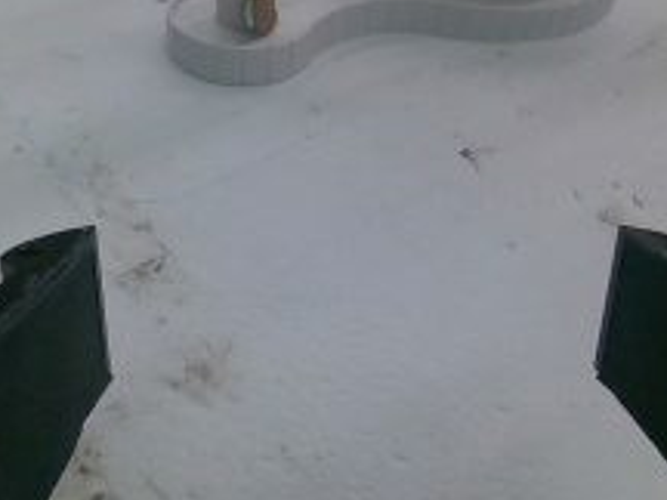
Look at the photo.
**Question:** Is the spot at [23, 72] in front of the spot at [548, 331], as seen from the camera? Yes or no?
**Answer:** No.

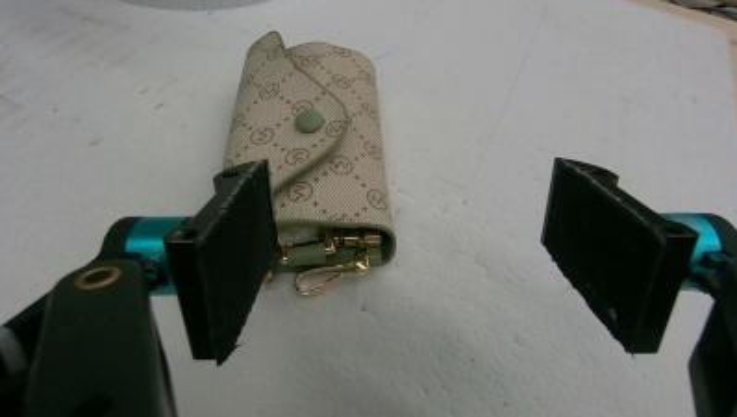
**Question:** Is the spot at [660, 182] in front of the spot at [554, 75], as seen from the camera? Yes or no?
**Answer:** Yes.

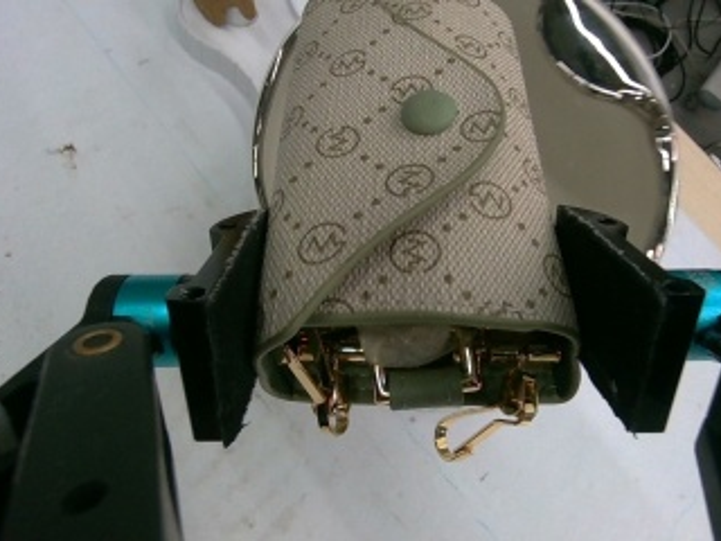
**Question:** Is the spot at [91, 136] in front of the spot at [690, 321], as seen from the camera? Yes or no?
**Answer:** No.

